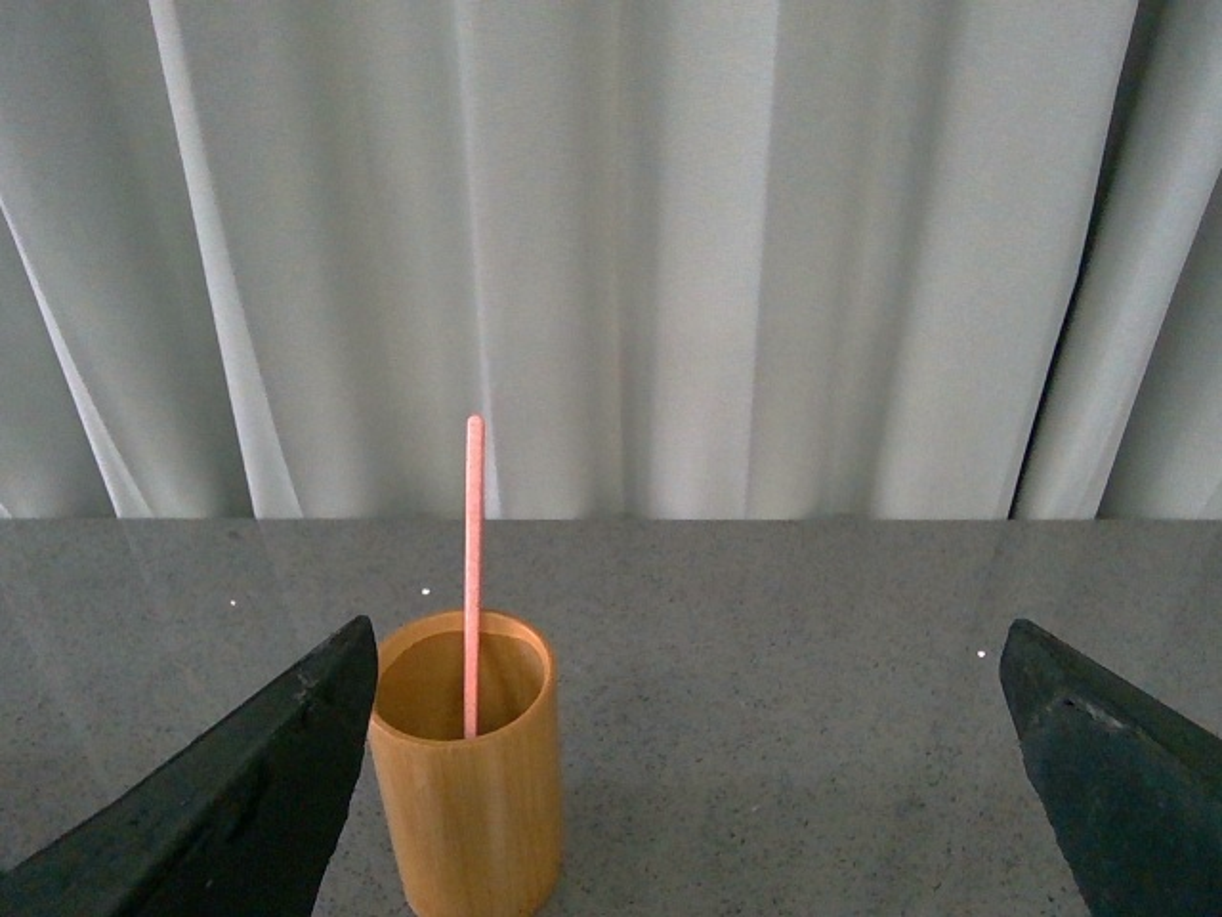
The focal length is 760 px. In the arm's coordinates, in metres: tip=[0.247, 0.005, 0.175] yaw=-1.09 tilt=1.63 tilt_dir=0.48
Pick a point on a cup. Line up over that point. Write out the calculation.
Cup: pixel (472, 803)
Going straight down, the gripper lands: below the picture
Gap right in the picture: about -0.068 m
Gap up in the picture: about 0.130 m
Picture right, in the arm's axes = (cos(yaw), sin(yaw)) = (cos(-1.09), sin(-1.09)) = (0.462, -0.887)
Picture up, in the arm's axes = (-sin(yaw), cos(yaw)) = (0.887, 0.462)
Move = gap right * picture right + gap up * picture up = -0.068 * (0.462, -0.887) + 0.130 * (0.887, 0.462) = (0.084, 0.120) m
New position = tip + move = (0.247, 0.005) + (0.084, 0.120) = (0.331, 0.125) m
Distance to move = sqrt(0.084^2 + 0.120^2) = 0.146 m
Lined up to begin with (within 0.02 m)? 0.146 >= 0.02, so no
